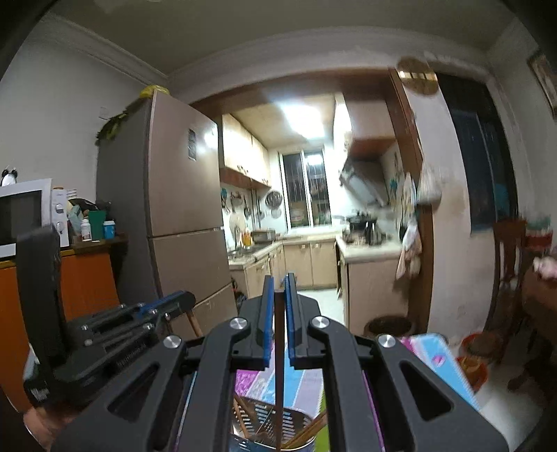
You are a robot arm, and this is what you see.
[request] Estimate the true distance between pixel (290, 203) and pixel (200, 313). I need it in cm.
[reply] Estimated: 284.0 cm.
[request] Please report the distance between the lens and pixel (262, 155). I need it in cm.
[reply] 311.6 cm from the camera.
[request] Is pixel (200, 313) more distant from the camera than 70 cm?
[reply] yes
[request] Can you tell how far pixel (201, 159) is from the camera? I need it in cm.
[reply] 109.0 cm or so.
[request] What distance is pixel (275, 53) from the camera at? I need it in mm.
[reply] Maybe 1228 mm.
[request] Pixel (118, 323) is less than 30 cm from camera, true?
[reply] yes
